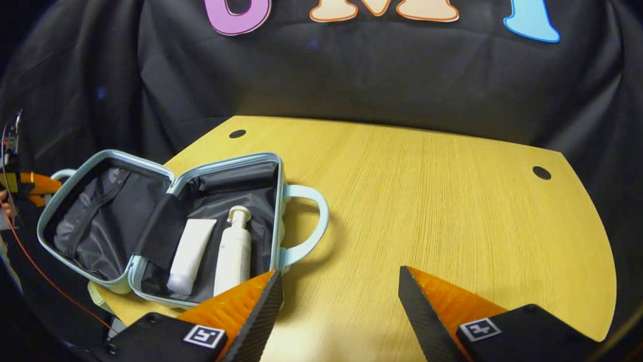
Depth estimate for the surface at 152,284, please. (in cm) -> about 27.5cm
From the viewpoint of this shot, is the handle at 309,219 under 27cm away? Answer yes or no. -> no
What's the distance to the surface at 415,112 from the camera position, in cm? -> about 58.5cm
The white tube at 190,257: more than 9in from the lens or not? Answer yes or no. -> yes
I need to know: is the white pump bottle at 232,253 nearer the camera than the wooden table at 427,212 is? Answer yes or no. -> yes
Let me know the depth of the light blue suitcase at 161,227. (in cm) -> about 34.5cm
